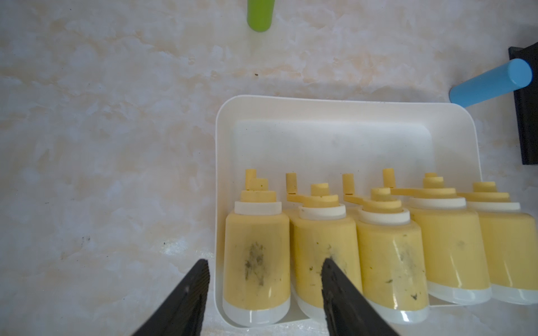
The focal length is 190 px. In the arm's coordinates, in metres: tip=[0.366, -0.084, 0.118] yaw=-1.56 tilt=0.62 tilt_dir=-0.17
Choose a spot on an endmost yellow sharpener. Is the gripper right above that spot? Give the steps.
Endmost yellow sharpener: at (256, 250)
Where the gripper would land: (262, 256)
Error right in the image ≈ -0.004 m
Error up in the image ≈ 0.003 m
Image right, in the arm's axes = (cos(yaw), sin(yaw)) = (cos(-1.56), sin(-1.56)) = (0.011, -1.000)
Image up, in the arm's axes = (-sin(yaw), cos(yaw)) = (1.000, 0.011)
Move = error right * image right + error up * image up = -0.004 * (0.011, -1.000) + 0.003 * (1.000, 0.011) = (0.003, 0.004) m
Goal = tip + move = (0.366, -0.084) + (0.003, 0.004) = (0.369, -0.080) m
Distance to move = sqrt(0.003^2 + 0.004^2) = 0.005 m
Lined up (within 0.02 m)? 0.005 < 0.02, so yes
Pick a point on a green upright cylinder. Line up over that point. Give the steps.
Green upright cylinder: at (260, 14)
Where the gripper would land: (262, 256)
Error right in the image ≈ 0.003 m
Error up in the image ≈ 0.215 m
Image right, in the arm's axes = (cos(yaw), sin(yaw)) = (cos(-1.56), sin(-1.56)) = (0.011, -1.000)
Image up, in the arm's axes = (-sin(yaw), cos(yaw)) = (1.000, 0.011)
Move = error right * image right + error up * image up = 0.003 * (0.011, -1.000) + 0.215 * (1.000, 0.011) = (0.215, -0.001) m
Goal = tip + move = (0.366, -0.084) + (0.215, -0.001) = (0.581, -0.085) m
Distance to move = sqrt(0.215^2 + (-0.001)^2) = 0.215 m
Lined up before the move (within 0.02 m)? 0.215 >= 0.02, so no
